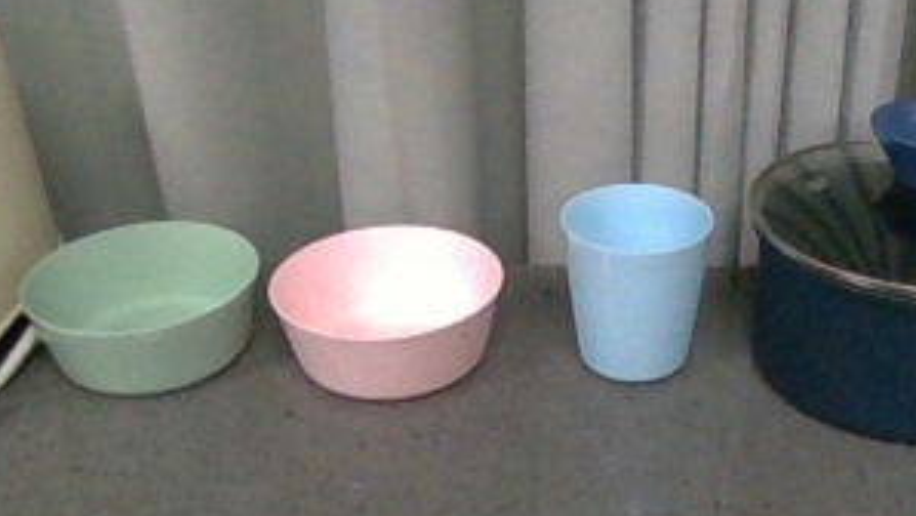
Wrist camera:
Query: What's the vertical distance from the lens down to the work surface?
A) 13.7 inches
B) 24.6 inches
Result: A)
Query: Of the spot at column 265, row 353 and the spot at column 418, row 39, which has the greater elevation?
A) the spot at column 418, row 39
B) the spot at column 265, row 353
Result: A)
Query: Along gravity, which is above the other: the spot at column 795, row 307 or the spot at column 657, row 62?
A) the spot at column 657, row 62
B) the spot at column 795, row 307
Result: A)
